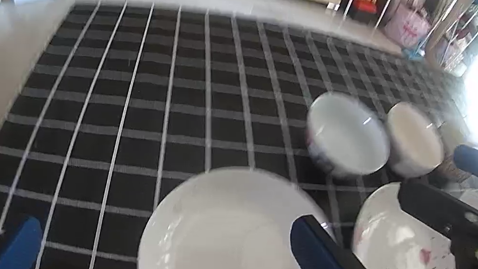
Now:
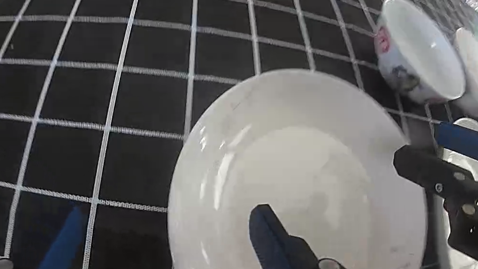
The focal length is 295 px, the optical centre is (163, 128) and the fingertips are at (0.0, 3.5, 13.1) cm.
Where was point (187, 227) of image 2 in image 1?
out of view
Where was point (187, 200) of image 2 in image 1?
[149, 256]
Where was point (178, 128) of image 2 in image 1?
[150, 208]
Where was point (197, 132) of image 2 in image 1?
[156, 213]
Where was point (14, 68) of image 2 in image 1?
[37, 161]
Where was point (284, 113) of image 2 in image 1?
[219, 199]
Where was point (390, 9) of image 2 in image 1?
[318, 107]
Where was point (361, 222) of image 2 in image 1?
out of view
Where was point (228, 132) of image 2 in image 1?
[178, 213]
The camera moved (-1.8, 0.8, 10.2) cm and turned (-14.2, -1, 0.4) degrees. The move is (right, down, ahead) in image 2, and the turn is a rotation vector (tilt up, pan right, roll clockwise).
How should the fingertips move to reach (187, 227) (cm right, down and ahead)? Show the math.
Same point in image 1: out of view, so can't triangulate
Depth ≈ 13.8 cm
Right of the camera ≈ 1.2 cm
Down from the camera ≈ 4.8 cm
Offset = (right, down, depth) - fingertips = (1.2, 4.8, 13.8) - (0.0, 3.5, 13.1) = (1.2, 1.3, 0.7) cm
Between the fingers? maybe
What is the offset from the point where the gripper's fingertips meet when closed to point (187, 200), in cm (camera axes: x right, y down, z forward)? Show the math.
Same point in image 1: (149, 256)
Lens distortion: small
Corrected for the turn = (149, 256) rotated by (14.2, 1, -0.4) degrees = (156, 176)
Shift in x = 156 - 187 = -31 px
Pixels from centre = 156 - 163 = -7 px
Depth = (focal length · move right - pixels from centre · move ahead) / shift = (295 · (-1.8) - (-7) · 10.2) / (-31) = (-531 - (-71.4)) / (-31) = -459.6 / (-31) = 14.8 cm
Right of the camera = (x - centre x) · depth / focal length = (187 - 163) · 14.8 / 295 = 1.2 cm
Down from the camera = (y - centre y) · depth / focal length = (200 - 128) · 14.8 / 295 = 3.6 cm
Offset = (right, down, depth) - fingertips = (1.2, 3.6, 14.8) - (0.0, 3.5, 13.1) = (1.2, 0.1, 1.7) cm
Between the fingers? no
